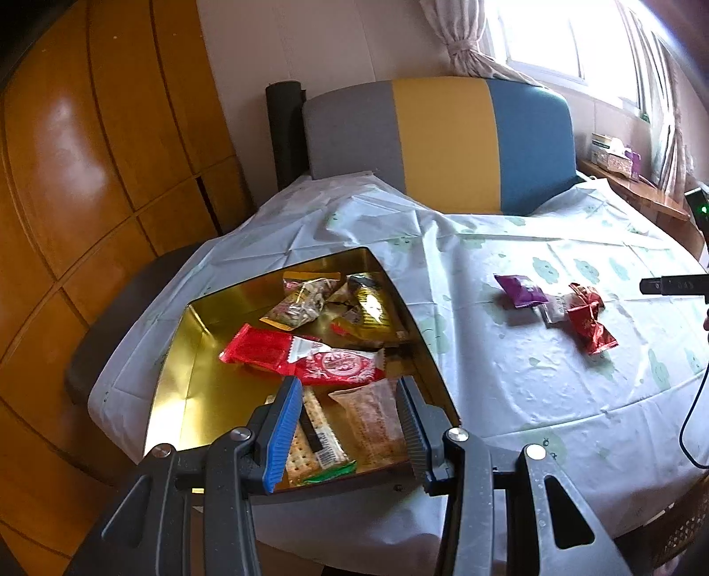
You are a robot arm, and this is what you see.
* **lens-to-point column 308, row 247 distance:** 47.9 centimetres.
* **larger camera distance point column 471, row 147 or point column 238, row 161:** Point column 238, row 161.
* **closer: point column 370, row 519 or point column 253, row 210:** Point column 370, row 519.
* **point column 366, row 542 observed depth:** 14.9 centimetres.
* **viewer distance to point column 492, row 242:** 39.5 centimetres.
